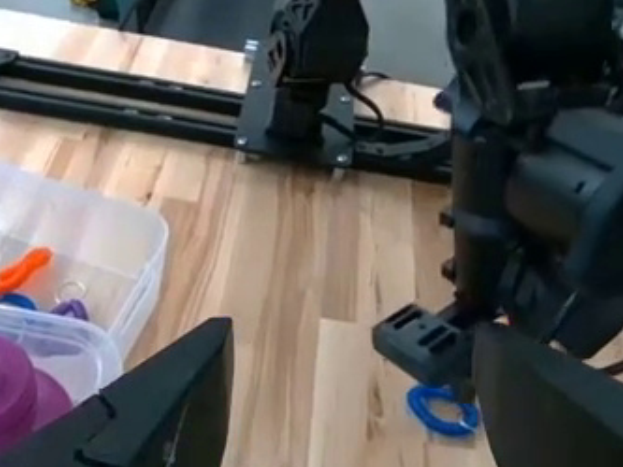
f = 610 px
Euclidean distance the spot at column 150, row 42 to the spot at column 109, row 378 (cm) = 56.3
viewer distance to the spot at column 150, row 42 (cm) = 76.6
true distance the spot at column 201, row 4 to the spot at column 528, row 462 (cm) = 233.8
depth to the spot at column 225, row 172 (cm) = 63.8
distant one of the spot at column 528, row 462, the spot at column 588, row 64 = spot at column 588, row 64
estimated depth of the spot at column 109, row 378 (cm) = 31.0
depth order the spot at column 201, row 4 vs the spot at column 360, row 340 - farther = spot at column 201, row 4
